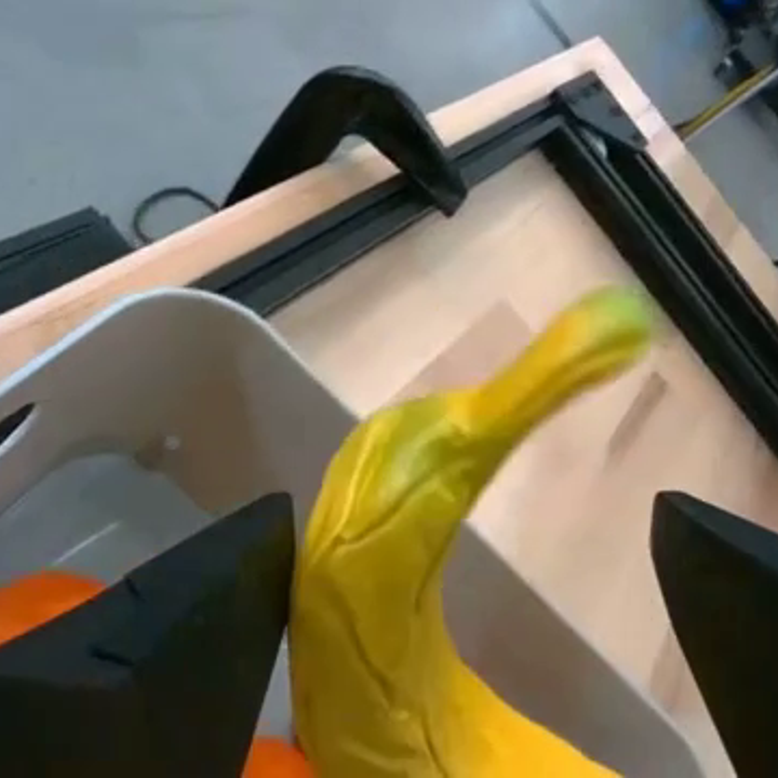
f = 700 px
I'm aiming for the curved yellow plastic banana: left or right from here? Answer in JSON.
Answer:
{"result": "left"}
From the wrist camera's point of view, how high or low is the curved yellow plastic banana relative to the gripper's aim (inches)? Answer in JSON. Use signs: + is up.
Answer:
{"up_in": -0.7}
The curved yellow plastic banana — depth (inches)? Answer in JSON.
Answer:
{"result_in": 3.8}
